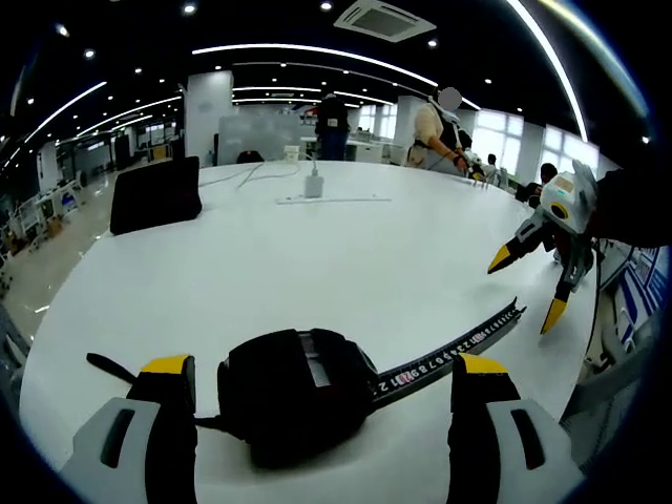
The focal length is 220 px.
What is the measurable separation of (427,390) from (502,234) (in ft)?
1.78

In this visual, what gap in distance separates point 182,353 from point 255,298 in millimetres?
100

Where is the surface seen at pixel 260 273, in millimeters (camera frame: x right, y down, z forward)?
(-87, 22, 266)

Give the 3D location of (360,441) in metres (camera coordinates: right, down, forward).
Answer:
(0.021, 0.132, 0.115)

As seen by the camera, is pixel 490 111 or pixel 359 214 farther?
pixel 490 111

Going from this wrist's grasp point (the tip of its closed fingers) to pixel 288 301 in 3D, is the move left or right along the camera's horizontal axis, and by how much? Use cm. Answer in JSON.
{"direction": "left", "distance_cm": 4.9}

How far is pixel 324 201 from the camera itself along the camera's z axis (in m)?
0.51

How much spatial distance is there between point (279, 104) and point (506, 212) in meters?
6.19

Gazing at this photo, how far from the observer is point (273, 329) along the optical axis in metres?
0.20

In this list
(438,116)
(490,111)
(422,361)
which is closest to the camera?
(422,361)

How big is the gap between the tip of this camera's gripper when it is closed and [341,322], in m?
0.10

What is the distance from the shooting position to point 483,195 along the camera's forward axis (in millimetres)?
923

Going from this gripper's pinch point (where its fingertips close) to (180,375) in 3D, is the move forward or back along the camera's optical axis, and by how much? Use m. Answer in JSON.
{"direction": "back", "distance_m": 0.046}

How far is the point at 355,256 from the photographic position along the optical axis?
1.048ft

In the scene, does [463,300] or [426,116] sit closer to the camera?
[463,300]

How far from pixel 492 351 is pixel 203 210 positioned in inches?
22.07

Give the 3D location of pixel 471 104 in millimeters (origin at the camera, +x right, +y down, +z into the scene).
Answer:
(3472, -3717, 3663)

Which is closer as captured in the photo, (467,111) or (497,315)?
(497,315)

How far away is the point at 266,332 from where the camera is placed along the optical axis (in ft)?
0.63

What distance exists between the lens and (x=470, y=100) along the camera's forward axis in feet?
11.67

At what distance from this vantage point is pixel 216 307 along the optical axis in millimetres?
208

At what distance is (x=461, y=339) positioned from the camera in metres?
0.19

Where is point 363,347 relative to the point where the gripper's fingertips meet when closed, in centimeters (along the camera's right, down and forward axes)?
(2.7, 2.7, 7.8)

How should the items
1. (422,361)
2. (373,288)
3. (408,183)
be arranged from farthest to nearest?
(408,183) → (373,288) → (422,361)

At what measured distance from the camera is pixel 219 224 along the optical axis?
0.37 meters

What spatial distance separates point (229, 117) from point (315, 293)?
1.14 meters

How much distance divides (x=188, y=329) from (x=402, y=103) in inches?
265.86
